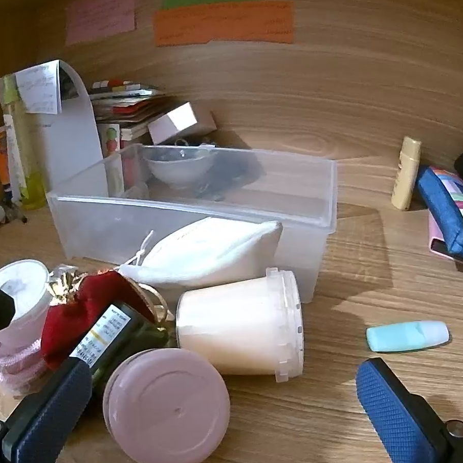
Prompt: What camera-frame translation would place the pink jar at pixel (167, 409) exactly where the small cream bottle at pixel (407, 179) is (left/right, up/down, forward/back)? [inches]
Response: right by 10.5, up by 7.2 and forward by 8.5

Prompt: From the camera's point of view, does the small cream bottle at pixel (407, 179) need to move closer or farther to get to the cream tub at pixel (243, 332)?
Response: closer

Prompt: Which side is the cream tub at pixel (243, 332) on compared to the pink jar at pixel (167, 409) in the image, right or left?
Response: right

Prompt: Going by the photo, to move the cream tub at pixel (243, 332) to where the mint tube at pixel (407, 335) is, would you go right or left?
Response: right

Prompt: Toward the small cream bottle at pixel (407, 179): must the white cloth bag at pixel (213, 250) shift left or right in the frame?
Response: right

